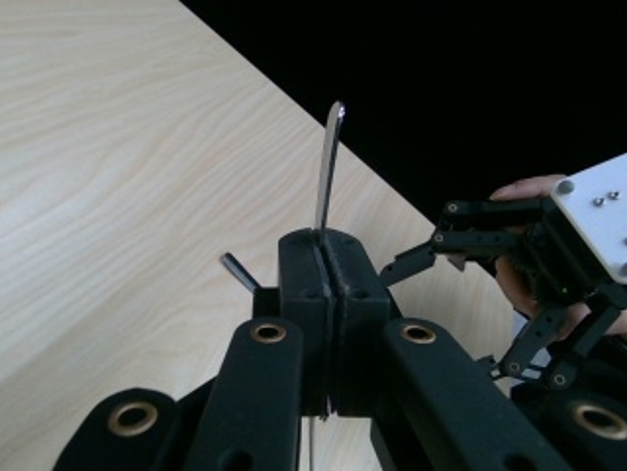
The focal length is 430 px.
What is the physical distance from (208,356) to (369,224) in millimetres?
226

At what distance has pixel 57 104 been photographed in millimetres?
286

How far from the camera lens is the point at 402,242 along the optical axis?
43.5 centimetres

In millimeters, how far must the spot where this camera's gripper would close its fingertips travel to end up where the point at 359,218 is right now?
307

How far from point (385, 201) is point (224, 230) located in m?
0.214

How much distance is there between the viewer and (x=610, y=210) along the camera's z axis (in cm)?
20.8

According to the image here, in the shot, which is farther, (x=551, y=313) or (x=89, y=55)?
(x=89, y=55)

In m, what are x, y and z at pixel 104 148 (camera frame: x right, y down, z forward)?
(-0.147, -0.062, 0.288)

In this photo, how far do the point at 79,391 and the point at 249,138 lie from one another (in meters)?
0.266

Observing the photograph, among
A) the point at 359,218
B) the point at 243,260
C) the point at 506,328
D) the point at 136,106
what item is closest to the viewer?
the point at 243,260

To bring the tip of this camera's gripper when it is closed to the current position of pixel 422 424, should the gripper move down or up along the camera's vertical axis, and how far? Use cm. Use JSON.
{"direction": "down", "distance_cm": 1.8}

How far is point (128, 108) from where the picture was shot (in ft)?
1.064

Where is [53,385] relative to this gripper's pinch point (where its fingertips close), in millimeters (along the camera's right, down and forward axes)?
(-121, 62, 74)

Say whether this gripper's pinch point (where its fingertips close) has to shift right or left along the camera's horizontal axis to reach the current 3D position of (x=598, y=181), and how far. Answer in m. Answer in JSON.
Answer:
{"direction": "right", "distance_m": 0.134}

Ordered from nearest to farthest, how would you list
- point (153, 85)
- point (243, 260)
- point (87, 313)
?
point (87, 313)
point (243, 260)
point (153, 85)

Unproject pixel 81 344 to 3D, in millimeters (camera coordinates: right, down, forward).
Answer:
(-117, 55, 205)

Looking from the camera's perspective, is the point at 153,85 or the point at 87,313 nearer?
the point at 87,313

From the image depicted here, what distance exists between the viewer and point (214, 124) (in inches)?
14.83

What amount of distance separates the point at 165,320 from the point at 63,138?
0.145 m

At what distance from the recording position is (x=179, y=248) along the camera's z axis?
0.275 metres

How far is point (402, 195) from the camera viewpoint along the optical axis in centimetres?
58.9

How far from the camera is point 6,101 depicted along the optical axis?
0.263 metres

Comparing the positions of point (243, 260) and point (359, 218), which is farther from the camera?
point (359, 218)

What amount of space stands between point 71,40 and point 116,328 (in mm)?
258

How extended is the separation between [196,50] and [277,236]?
0.774 ft

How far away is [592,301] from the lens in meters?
0.246

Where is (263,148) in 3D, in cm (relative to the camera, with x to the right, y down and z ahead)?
(-4.8, -8.2, 39.7)
